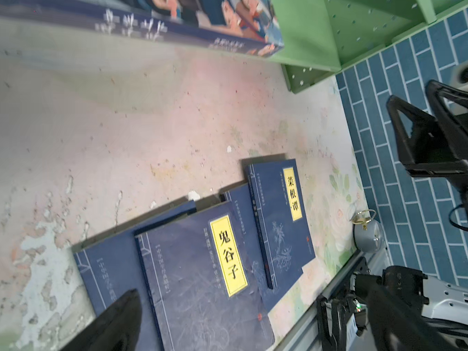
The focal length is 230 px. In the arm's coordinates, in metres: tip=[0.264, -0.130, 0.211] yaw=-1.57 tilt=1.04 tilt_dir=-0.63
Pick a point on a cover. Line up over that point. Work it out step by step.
Cover: pixel (107, 261)
Where the gripper would land: (107, 267)
Error right in the picture ~ 0.000 m
Error up in the picture ~ 0.006 m
Picture right, in the arm's axes = (cos(yaw), sin(yaw)) = (cos(-1.57), sin(-1.57)) = (0.001, -1.000)
Picture up, in the arm's axes = (-sin(yaw), cos(yaw)) = (1.000, 0.001)
Move = error right * picture right + error up * picture up = 0.000 * (0.001, -1.000) + 0.006 * (1.000, 0.001) = (0.006, 0.000) m
Target = tip + move = (0.264, -0.130) + (0.006, 0.000) = (0.270, -0.130) m
Distance to move = sqrt(0.006**2 + 0.000**2) = 0.006 m
Lined up before the move (within 0.02 m)? 0.006 < 0.02, so yes
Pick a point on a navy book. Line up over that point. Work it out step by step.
Navy book: pixel (211, 314)
Where the gripper would land: (107, 267)
Error right in the picture ~ 0.115 m
Error up in the picture ~ -0.054 m
Picture right, in the arm's axes = (cos(yaw), sin(yaw)) = (cos(-1.57), sin(-1.57)) = (0.001, -1.000)
Picture up, in the arm's axes = (-sin(yaw), cos(yaw)) = (1.000, 0.001)
Move = error right * picture right + error up * picture up = 0.115 * (0.001, -1.000) + (-0.054) * (1.000, 0.001) = (-0.054, -0.115) m
Target = tip + move = (0.264, -0.130) + (-0.054, -0.115) = (0.210, -0.245) m
Distance to move = sqrt((-0.054)**2 + (-0.115)**2) = 0.127 m
Lined up before the move (within 0.02 m)? 0.127 >= 0.02, so no
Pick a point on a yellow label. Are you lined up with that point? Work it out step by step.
Yellow label: pixel (220, 225)
Where the gripper would land: (107, 267)
Error right in the picture ~ 0.123 m
Error up in the picture ~ 0.041 m
Picture right, in the arm's axes = (cos(yaw), sin(yaw)) = (cos(-1.57), sin(-1.57)) = (0.001, -1.000)
Picture up, in the arm's axes = (-sin(yaw), cos(yaw)) = (1.000, 0.001)
Move = error right * picture right + error up * picture up = 0.123 * (0.001, -1.000) + 0.041 * (1.000, 0.001) = (0.041, -0.123) m
Target = tip + move = (0.264, -0.130) + (0.041, -0.123) = (0.305, -0.253) m
Distance to move = sqrt(0.041**2 + (-0.123)**2) = 0.130 m
Lined up (within 0.02 m)? 0.130 >= 0.02, so no
